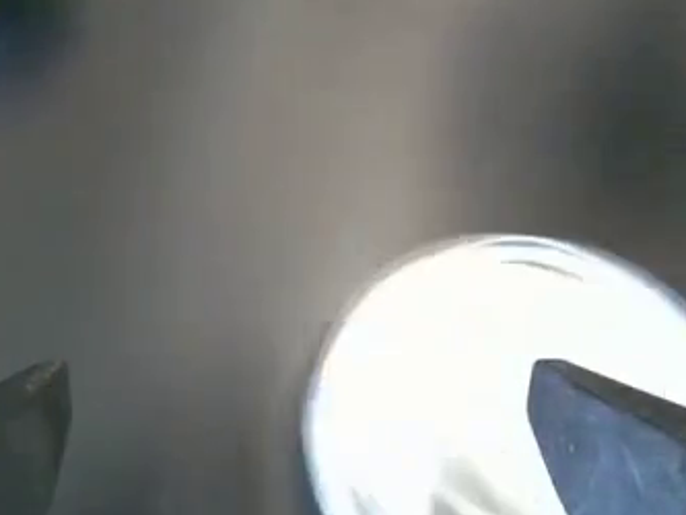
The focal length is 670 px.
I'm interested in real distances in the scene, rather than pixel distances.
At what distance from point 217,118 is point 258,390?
0.246ft

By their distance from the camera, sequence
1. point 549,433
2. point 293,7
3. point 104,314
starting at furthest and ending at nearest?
point 293,7 → point 104,314 → point 549,433

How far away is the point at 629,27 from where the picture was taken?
207 millimetres

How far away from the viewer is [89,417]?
15.8 cm

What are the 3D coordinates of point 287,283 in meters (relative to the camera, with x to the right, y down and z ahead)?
(-0.015, 0.007, 0.174)

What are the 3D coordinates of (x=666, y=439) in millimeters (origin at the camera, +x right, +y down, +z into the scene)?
(37, 21, 82)

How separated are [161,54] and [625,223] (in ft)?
0.44

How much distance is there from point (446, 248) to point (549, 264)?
0.03 meters

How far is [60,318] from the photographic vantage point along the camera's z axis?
6.41 inches

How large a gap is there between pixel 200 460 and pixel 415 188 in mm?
91

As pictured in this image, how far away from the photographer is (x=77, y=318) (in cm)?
16.4

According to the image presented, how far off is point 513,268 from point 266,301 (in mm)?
64

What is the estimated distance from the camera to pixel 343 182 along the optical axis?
0.600ft

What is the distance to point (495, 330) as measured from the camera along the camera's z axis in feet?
0.57

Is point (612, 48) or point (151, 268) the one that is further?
point (612, 48)

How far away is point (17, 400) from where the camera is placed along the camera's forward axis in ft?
0.27

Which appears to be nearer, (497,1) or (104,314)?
(104,314)

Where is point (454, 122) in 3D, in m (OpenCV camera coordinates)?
(0.030, -0.037, 0.192)

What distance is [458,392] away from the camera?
0.551 feet

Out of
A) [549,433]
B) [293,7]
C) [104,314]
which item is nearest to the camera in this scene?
[549,433]

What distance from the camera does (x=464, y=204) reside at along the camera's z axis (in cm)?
18.6

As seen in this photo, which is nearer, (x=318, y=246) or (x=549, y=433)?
(x=549, y=433)
